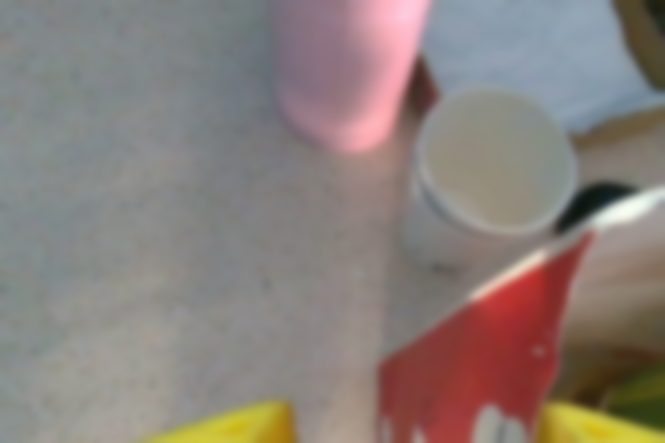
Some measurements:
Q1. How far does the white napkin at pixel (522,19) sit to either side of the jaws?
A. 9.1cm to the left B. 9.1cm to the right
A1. B

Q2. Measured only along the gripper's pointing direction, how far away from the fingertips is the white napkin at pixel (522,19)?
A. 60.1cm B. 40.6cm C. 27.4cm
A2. B

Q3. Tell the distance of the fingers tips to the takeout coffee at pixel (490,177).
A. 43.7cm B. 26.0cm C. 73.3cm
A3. B

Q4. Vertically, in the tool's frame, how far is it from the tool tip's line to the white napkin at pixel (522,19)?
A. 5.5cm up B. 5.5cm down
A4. A

